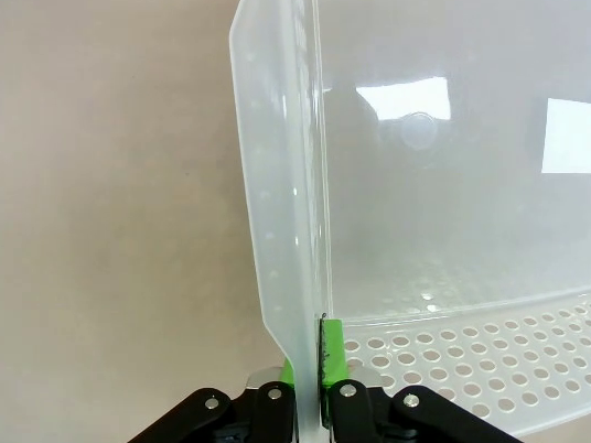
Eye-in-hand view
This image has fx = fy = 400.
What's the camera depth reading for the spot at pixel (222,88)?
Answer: 0.164m
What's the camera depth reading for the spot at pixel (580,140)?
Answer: 0.162m
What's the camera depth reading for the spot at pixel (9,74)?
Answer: 0.165m
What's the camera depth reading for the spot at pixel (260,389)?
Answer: 0.098m
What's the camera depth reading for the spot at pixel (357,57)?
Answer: 0.154m
